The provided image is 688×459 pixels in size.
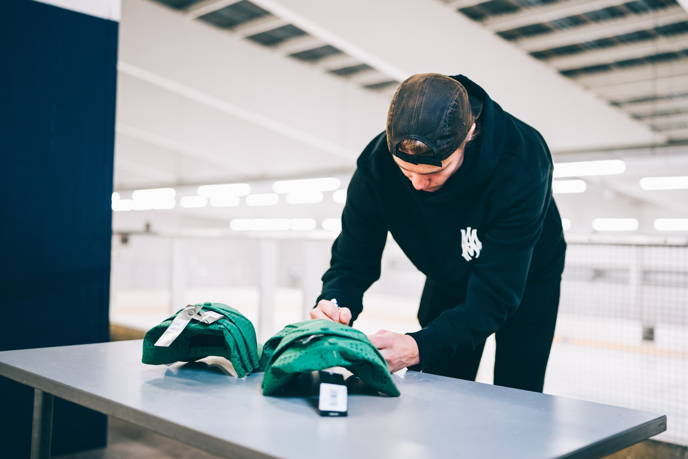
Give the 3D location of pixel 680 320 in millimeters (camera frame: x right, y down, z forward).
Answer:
(1442, 391, 2262)

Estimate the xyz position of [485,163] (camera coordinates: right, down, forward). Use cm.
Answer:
(32, -15, 120)

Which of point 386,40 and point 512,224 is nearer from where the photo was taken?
point 512,224

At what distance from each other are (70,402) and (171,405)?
162cm

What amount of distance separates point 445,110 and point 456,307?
0.44 metres

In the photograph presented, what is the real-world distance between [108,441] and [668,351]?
259 centimetres

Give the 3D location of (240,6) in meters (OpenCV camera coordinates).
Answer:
(-1.17, -2.54, 6.00)

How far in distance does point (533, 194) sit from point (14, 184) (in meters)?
1.86

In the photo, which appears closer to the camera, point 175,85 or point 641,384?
point 641,384

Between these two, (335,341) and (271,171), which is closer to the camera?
(335,341)

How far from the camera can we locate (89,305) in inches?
86.7

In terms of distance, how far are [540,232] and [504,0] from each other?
469cm

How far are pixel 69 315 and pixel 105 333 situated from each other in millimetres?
166

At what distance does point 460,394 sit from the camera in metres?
1.01

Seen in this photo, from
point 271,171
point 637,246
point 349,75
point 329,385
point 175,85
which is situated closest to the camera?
point 329,385

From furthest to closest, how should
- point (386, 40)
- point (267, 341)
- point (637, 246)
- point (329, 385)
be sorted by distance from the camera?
1. point (386, 40)
2. point (637, 246)
3. point (267, 341)
4. point (329, 385)

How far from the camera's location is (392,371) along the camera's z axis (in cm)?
110

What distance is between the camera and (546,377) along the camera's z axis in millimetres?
2705

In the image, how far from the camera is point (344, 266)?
1523 mm

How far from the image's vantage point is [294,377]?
100 centimetres

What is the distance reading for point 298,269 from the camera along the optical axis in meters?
3.74

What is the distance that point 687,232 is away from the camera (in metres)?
7.46

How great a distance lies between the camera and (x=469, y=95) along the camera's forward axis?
1.26 meters
